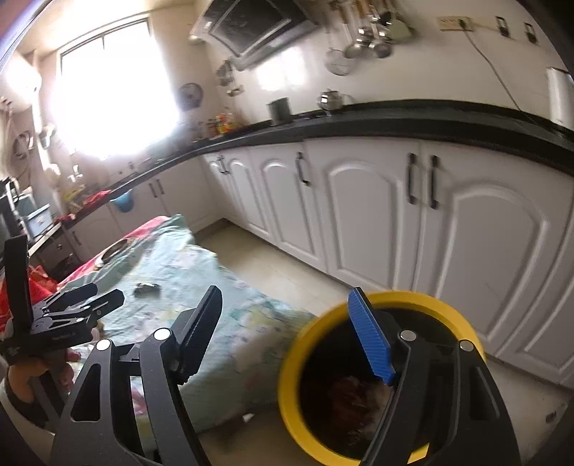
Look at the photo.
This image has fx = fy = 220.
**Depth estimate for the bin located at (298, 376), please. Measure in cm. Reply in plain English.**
The bin located at (298, 376) sits 24.6 cm from the camera.

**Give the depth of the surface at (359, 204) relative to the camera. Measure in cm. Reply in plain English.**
From the viewpoint of this photo, the surface at (359, 204) is 63.3 cm away.

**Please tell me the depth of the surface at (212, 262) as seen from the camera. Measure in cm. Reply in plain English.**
From the viewpoint of this photo, the surface at (212, 262) is 42.2 cm away.

